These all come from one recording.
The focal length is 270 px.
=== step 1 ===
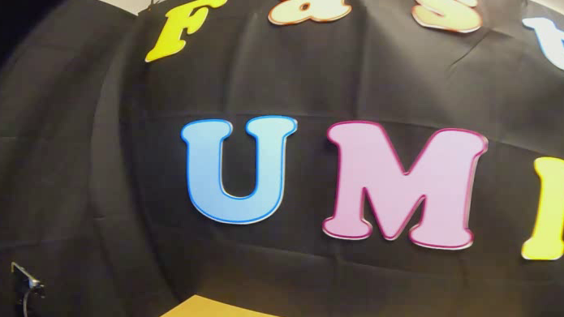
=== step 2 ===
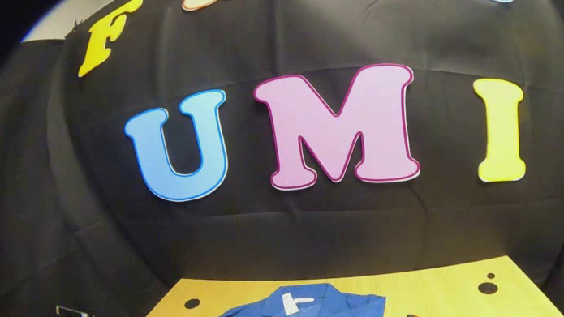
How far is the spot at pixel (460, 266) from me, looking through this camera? Close to 22.1 inches.
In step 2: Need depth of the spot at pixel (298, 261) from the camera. Roughly 27.1 inches.
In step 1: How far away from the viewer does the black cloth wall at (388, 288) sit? Approximately 20.8 inches.
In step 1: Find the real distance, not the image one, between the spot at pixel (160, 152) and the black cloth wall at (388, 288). About 30.5 inches.
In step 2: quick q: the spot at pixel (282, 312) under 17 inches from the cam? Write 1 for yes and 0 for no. 0
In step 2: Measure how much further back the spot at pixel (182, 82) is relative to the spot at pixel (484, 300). Roughly 9.9 inches farther from the camera.
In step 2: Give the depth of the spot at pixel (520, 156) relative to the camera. The spot at pixel (520, 156) sits about 18.0 inches away.
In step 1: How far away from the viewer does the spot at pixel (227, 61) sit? 27.0 inches.
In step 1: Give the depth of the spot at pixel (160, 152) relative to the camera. It's about 28.6 inches away.
